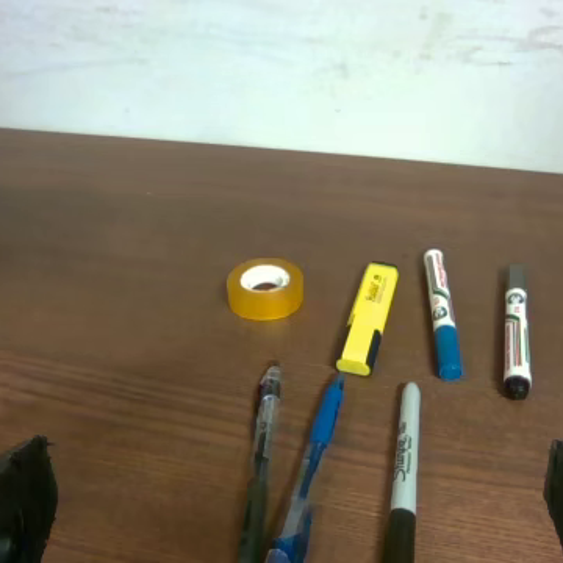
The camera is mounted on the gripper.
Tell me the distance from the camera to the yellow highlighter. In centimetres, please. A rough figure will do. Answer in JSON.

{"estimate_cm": 37}

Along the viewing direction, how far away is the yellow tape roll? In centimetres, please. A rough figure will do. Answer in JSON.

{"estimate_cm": 38}

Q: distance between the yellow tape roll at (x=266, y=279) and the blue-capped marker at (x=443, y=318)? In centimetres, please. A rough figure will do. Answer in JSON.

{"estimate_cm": 13}

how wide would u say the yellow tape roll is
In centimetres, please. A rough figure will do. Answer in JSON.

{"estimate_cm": 5}

